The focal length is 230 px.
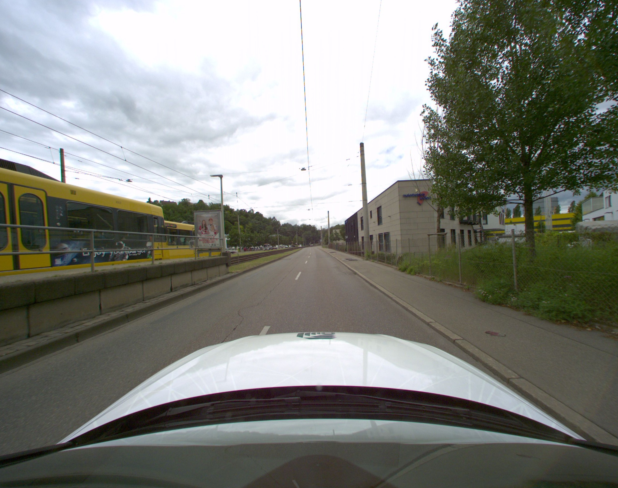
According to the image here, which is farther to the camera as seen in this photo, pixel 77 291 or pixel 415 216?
pixel 415 216

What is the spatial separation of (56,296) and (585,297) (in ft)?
29.9

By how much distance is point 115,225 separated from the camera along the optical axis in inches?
333

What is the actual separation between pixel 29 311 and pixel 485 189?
986 centimetres

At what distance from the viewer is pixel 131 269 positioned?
5781 mm

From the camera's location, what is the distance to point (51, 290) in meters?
4.03

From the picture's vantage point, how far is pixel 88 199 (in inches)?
297

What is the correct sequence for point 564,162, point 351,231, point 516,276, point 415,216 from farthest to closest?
point 351,231, point 415,216, point 564,162, point 516,276

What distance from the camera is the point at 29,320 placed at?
383cm

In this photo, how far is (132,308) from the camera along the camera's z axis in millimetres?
5568

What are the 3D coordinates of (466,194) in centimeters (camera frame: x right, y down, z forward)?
(469, -145, 687)

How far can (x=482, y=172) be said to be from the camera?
6031 mm

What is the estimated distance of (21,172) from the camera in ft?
20.3

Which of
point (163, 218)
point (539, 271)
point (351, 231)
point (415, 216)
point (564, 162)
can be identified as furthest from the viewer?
point (351, 231)

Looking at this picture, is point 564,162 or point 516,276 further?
point 564,162

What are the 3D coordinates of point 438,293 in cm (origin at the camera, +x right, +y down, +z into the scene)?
(356, 135, 636)

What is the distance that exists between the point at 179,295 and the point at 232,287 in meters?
2.12

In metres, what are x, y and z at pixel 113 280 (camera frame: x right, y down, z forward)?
(-4.31, 0.80, 5.26)

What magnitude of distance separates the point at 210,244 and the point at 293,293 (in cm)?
697

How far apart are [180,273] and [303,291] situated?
13.6 feet

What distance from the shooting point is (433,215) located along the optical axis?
23.0 meters

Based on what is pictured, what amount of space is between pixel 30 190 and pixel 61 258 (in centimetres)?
185

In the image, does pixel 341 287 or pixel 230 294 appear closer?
pixel 230 294
